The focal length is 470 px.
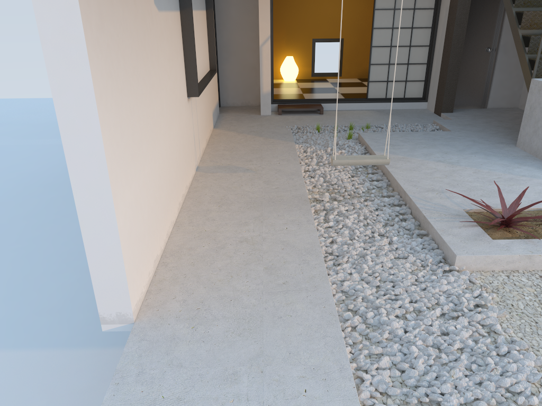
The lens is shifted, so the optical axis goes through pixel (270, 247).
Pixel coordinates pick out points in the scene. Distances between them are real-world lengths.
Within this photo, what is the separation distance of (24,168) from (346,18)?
679 cm

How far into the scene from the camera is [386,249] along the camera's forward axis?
3248 millimetres

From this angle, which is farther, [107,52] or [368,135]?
[368,135]

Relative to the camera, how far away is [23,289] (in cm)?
408

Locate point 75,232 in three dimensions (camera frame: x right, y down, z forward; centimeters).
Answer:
(-214, -16, 514)

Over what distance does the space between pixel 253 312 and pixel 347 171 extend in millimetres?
2739

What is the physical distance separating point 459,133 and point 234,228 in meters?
3.76

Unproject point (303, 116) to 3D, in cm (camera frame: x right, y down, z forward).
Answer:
(50, -203, 722)

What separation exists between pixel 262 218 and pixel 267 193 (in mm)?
562

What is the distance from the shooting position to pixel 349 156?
382 cm

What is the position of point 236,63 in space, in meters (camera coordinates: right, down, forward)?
(-0.56, -3.03, 7.72)

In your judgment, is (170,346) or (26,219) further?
(26,219)

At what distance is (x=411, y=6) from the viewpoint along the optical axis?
7068mm

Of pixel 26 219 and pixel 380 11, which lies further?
pixel 380 11

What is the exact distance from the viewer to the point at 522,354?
226 cm

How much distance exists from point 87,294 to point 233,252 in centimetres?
160

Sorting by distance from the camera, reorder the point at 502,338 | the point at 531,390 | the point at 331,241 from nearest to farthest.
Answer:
the point at 531,390 → the point at 502,338 → the point at 331,241

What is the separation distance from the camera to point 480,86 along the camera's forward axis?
7.27m

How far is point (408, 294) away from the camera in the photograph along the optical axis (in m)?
2.71

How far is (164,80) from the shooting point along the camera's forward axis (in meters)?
3.34

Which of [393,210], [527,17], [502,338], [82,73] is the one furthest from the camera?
[527,17]

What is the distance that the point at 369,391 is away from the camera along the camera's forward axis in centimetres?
204

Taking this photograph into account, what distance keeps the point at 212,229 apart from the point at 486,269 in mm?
1912
